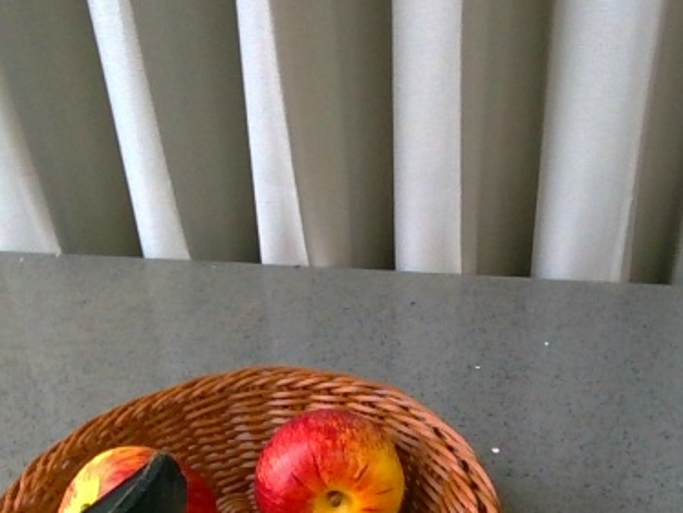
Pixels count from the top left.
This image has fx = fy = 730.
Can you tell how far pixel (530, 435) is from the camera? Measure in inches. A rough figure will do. 19 in
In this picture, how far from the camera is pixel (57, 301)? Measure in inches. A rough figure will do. 27 in
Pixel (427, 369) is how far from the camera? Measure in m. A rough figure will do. 0.55 m
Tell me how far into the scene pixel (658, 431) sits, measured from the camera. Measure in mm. 467 mm
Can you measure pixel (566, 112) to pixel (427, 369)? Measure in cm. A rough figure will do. 24 cm
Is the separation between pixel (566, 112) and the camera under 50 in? yes
